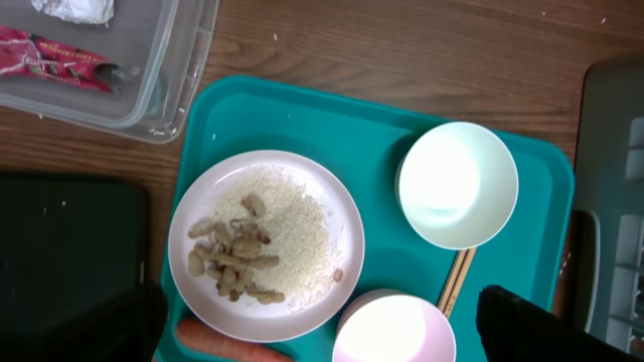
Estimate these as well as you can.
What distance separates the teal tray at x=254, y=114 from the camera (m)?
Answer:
0.325m
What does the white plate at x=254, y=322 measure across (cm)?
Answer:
18.6cm
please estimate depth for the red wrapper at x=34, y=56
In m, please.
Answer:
0.265m
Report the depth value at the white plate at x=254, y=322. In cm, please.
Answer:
32.8cm
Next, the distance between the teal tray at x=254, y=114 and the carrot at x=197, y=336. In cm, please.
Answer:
21.9cm
